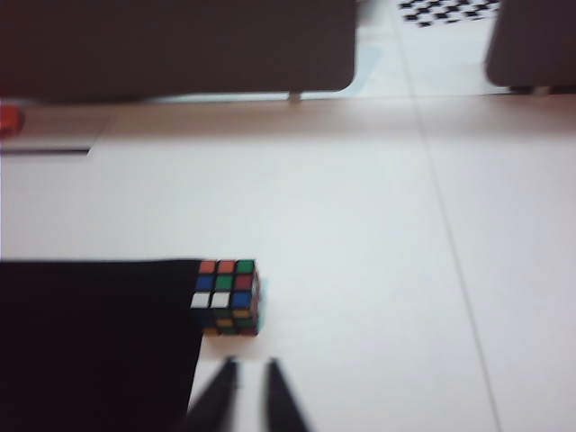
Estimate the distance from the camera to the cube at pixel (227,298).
38.9 centimeters.

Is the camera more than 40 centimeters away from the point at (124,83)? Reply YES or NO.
YES.

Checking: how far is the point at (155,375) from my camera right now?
40.1 centimeters.

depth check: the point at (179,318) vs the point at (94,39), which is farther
The point at (94,39).

